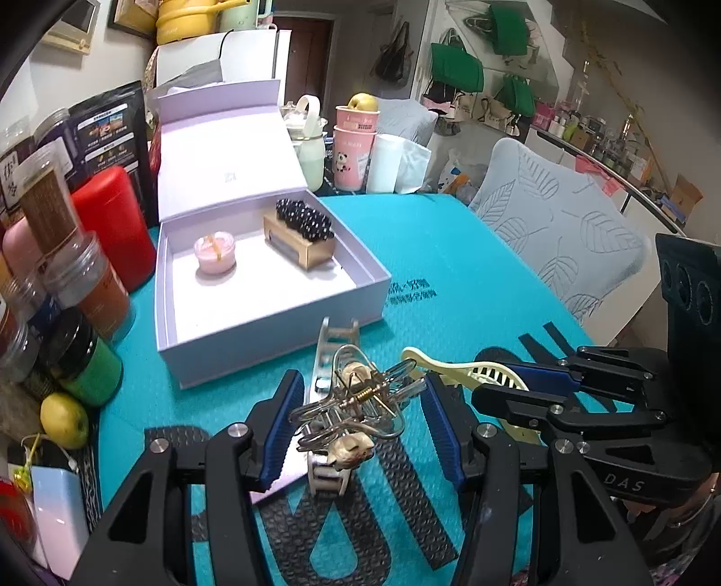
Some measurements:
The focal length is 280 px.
Given point x=178, y=309 and point x=579, y=230, the farther one from the lens is point x=579, y=230.
The camera sees point x=216, y=412 at a depth of 7.9 in.
Point x=202, y=151 has a depth from the camera of 12.9 in.
